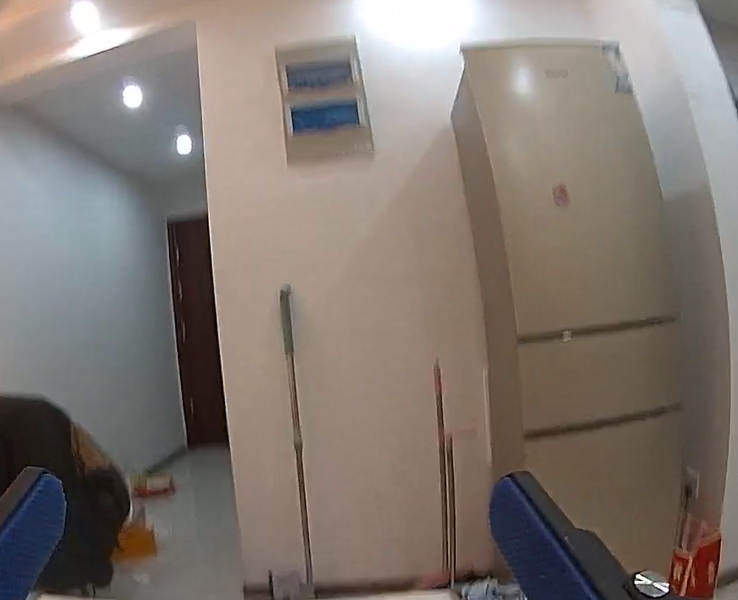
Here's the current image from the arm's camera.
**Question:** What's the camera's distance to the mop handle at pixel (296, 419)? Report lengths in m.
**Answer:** 1.71

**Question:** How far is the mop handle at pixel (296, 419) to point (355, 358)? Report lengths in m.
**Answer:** 0.29

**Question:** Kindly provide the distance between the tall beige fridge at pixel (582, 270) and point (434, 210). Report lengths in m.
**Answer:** 0.65

